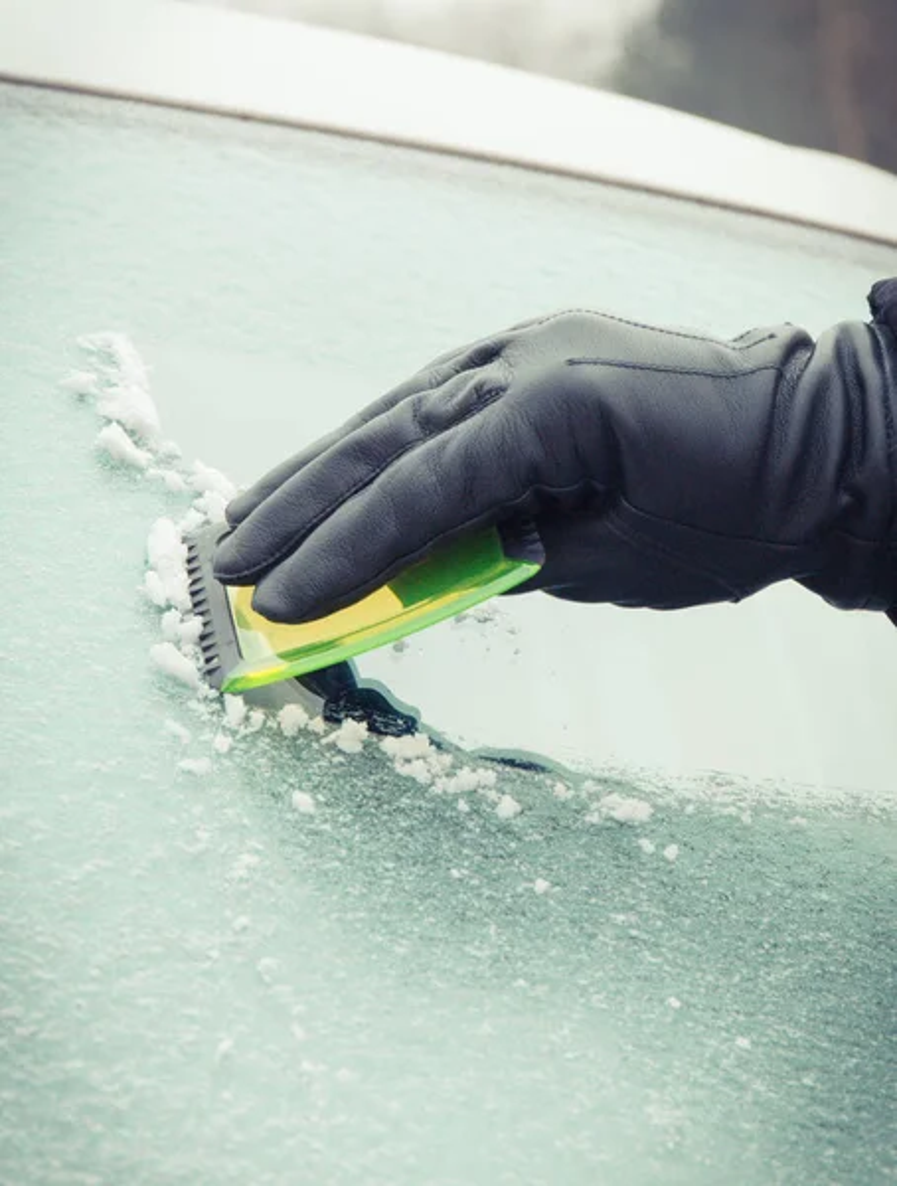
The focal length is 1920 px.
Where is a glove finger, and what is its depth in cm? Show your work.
Position in the image: (344, 479)
Endpoints: (216, 572), (489, 374)
Apparent size = √((489 - 216)² + (572 - 374)²) = 337 px
Real size ≈ 10.1 cm
Distance = focal length · real size / apparent size = 1920 · 10.1 / 337 = 57.5 cm
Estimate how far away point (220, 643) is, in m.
0.582
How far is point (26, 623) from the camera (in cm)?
57.6
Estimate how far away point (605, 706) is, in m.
0.641
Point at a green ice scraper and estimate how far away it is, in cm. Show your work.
Position in the image: (350, 625)
Endpoints: (200, 645), (536, 562)
Apparent size = √((536 - 200)² + (645 - 562)²) = 346 px
Real size ≈ 10.4 cm
Distance = focal length · real size / apparent size = 1920 · 10.4 / 346 = 57.7 cm
